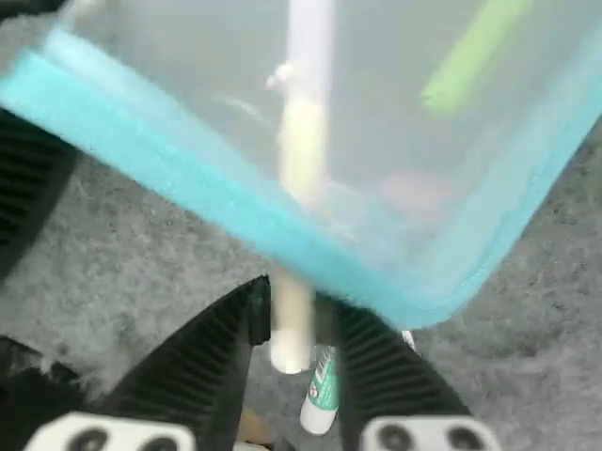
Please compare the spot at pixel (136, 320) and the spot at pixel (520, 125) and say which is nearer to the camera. I'd say the spot at pixel (520, 125).
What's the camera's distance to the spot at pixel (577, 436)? That's 0.273 m.
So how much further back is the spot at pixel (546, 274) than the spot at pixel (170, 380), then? 0.130 m.
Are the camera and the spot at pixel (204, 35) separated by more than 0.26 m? no
